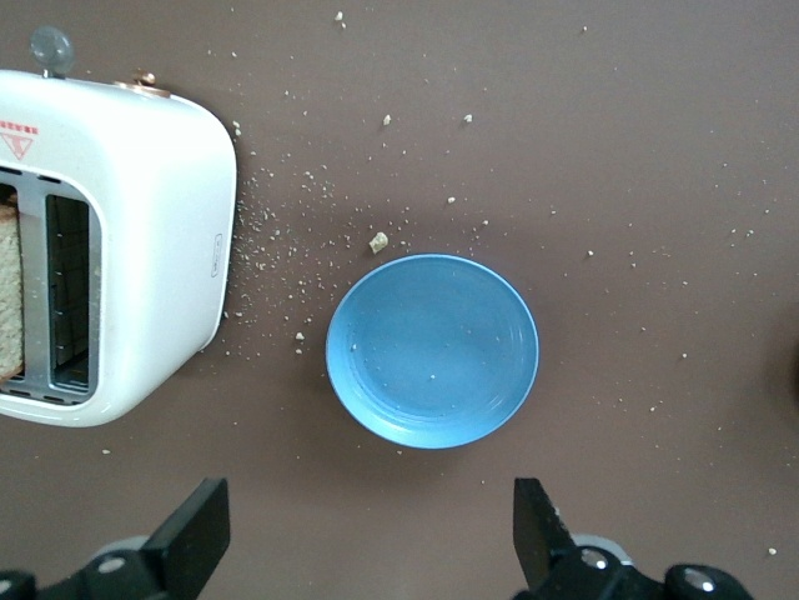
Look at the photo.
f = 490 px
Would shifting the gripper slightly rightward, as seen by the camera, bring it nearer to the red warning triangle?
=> no
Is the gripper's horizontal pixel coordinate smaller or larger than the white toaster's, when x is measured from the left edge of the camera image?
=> larger
